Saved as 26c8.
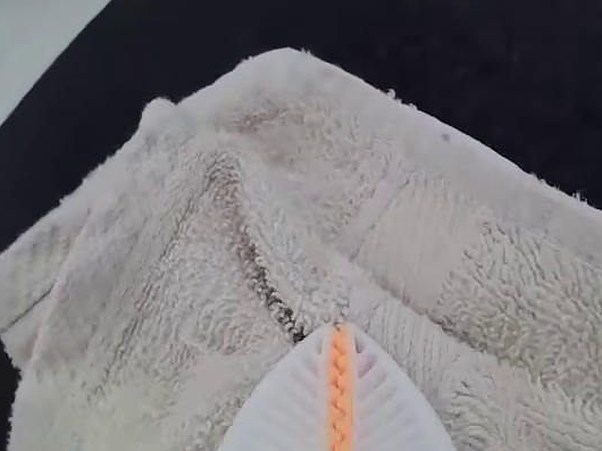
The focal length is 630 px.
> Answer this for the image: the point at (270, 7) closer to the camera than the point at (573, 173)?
no
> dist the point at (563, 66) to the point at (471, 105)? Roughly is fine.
3 centimetres
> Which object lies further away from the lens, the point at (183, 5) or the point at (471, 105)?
the point at (183, 5)
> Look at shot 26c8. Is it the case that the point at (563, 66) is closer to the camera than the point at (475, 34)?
yes
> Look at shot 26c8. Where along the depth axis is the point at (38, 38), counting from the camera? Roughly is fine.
49 centimetres
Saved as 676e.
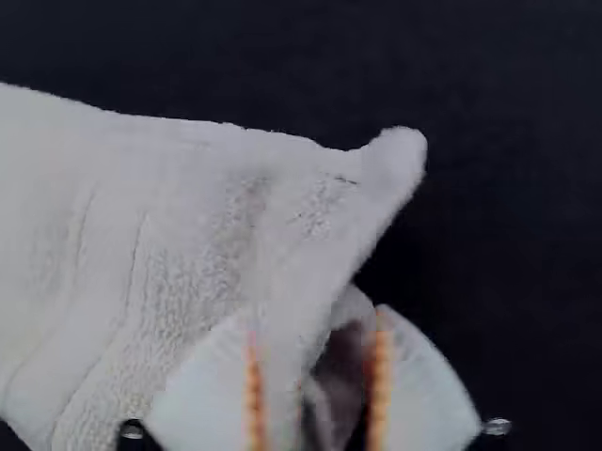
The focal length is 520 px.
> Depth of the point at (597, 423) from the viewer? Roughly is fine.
10 centimetres
